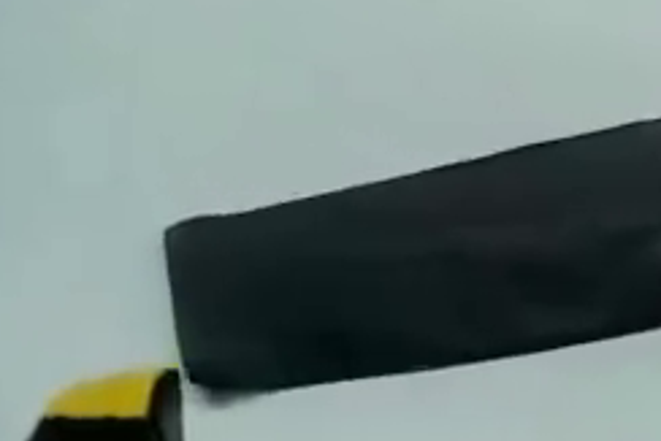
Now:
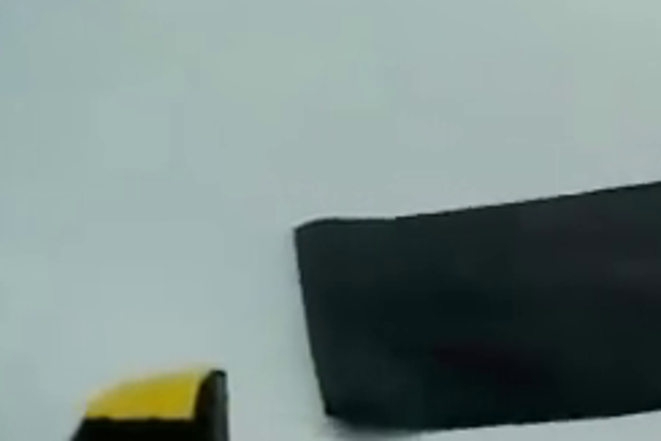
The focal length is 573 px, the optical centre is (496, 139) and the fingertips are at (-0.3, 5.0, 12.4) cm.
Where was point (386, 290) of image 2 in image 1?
[248, 276]
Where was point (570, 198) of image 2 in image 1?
[415, 176]
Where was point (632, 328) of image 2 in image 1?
[467, 287]
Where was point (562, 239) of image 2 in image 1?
[403, 214]
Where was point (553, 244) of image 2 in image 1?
[396, 220]
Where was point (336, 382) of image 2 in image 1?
[198, 355]
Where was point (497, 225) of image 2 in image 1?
[347, 207]
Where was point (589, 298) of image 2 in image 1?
[427, 264]
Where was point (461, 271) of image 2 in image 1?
[315, 252]
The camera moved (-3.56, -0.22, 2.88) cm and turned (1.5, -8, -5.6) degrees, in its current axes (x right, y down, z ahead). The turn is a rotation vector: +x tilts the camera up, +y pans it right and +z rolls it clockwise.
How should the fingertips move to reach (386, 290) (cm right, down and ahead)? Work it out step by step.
In image 1: (248, 276)
Lens distortion: too large to triangulate
Depth by eye ≈ 19.1 cm
Right of the camera ≈ -3.8 cm
Down from the camera ≈ 5.3 cm
Offset = (right, down, depth) − fingertips = (-3.8, 5.3, 19.1) − (-0.3, 5.0, 12.4) = (-3.5, 0.3, 6.7) cm
If I closed now, would that point be between the fingertips? no
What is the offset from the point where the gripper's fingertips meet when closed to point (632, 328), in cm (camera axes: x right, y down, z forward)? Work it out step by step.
In image 1: (467, 287)
Lens distortion: too large to triangulate
Depth by eye ≈ 18.6 cm
Right of the camera ≈ 4.7 cm
Down from the camera ≈ 6.6 cm
Offset = (right, down, depth) − fingertips = (4.7, 6.6, 18.6) − (-0.3, 5.0, 12.4) = (5.0, 1.6, 6.2) cm
If I closed now, would that point be between the fingertips? no
